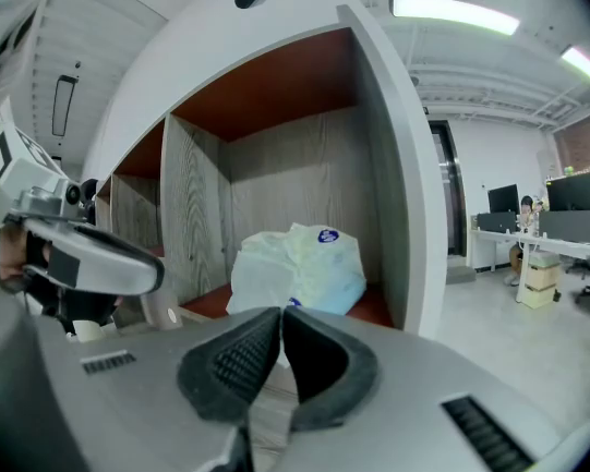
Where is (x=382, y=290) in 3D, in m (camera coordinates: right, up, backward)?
(0.107, -0.068, -0.190)

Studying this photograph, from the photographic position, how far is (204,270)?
22.2 cm

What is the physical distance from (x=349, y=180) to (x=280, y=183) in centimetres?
10.3

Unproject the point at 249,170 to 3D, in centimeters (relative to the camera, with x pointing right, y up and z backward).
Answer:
(-7.9, 11.4, -26.6)

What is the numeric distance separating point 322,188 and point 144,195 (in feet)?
1.562

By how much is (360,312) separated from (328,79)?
0.261 meters

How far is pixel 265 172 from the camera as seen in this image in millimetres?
256

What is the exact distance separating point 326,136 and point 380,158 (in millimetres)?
110

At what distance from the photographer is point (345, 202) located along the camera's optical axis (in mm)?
221

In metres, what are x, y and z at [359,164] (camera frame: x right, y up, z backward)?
(0.090, 0.097, -0.209)

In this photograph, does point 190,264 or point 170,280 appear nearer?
point 170,280

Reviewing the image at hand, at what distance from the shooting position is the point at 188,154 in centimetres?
19.2

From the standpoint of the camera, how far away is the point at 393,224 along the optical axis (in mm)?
129

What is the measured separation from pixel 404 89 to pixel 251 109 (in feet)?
0.760

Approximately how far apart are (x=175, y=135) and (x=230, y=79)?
4.25 inches

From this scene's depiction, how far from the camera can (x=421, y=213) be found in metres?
0.086

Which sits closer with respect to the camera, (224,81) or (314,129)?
(224,81)

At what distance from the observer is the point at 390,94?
0.080m

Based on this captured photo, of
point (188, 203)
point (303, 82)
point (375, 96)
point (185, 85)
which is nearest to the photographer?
point (375, 96)

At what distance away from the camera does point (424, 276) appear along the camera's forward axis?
8.9 centimetres

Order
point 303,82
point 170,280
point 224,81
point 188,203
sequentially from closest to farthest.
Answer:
1. point 224,81
2. point 303,82
3. point 170,280
4. point 188,203

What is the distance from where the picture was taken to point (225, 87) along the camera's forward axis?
140 millimetres

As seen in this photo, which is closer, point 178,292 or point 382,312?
point 382,312
